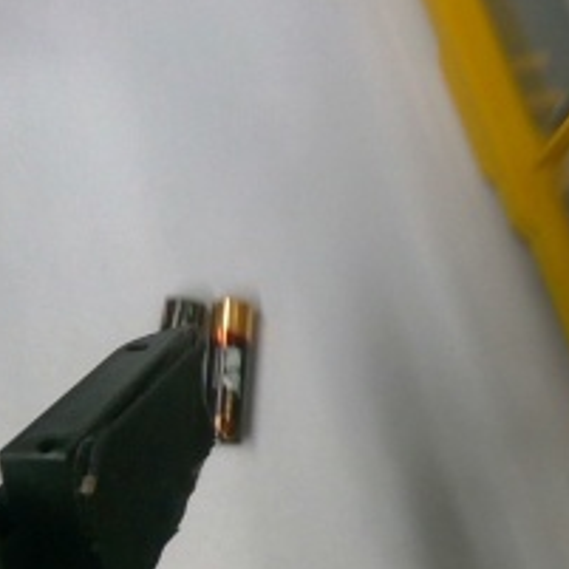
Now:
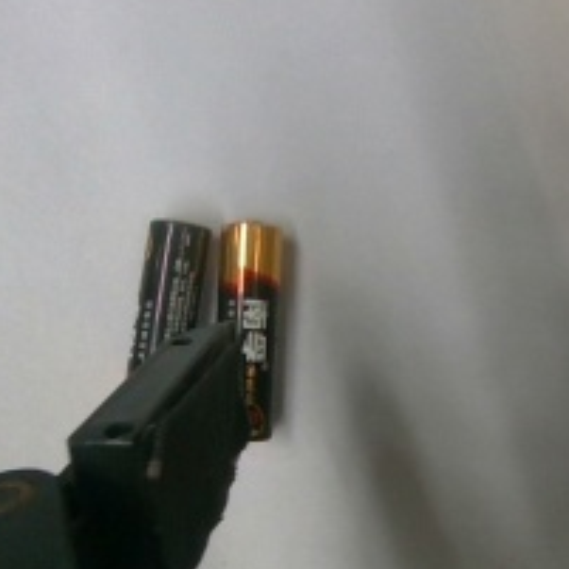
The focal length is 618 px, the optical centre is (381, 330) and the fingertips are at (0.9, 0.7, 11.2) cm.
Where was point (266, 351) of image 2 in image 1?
[240, 384]
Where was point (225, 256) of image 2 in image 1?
[214, 322]
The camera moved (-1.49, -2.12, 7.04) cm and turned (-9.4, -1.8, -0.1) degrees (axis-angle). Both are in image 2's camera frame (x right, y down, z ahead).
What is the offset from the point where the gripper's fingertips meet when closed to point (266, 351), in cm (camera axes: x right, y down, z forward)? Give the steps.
Same point in image 1: (240, 384)
Lens distortion: small
Without the rotation = (240, 384) rotated by (9.4, 1.8, 0.1) degrees = (260, 282)
Shift in y = 282 - 351 = -69 px
Pixels from centre = 282 - 330 = -48 px
Depth = (focal length · move down - pixels from centre · move ahead) / shift = (618 · (-2.12) - (-48) · 7.04) / (-69) = (-1310.16 - (-337.92)) / (-69) = -972.24 / (-69) = 14.1 cm
Right of the camera = (x - centre x) · depth / focal length = (266 - 381) · 14.1 / 618 = -2.6 cm
Down from the camera = (y - centre y) · depth / focal length = (351 - 330) · 14.1 / 618 = 0.5 cm
Offset = (right, down, depth) - fingertips = (-2.6, 0.5, 14.1) - (0.9, 0.7, 11.2) = (-3.5, -0.2, 2.9) cm
Between the fingers? no
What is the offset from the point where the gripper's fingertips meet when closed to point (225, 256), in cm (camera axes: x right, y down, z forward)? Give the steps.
Same point in image 1: (214, 322)
Lens distortion: small
Without the rotation = (214, 322) rotated by (9.4, 1.8, 0.1) degrees = (232, 220)
Shift in y = 220 - 256 = -36 px
Pixels from centre = 220 - 330 = -110 px
Depth = (focal length · move down - pixels from centre · move ahead) / shift = (618 · (-2.12) - (-110) · 7.04) / (-36) = (-1310.16 - (-774.4)) / (-36) = -535.76 / (-36) = 14.9 cm
Right of the camera = (x - centre x) · depth / focal length = (225 - 381) · 14.9 / 618 = -3.8 cm
Down from the camera = (y - centre y) · depth / focal length = (256 - 330) · 14.9 / 618 = -1.8 cm
Offset = (right, down, depth) - fingertips = (-3.8, -1.8, 14.9) - (0.9, 0.7, 11.2) = (-4.7, -2.5, 3.7) cm
Between the fingers? no
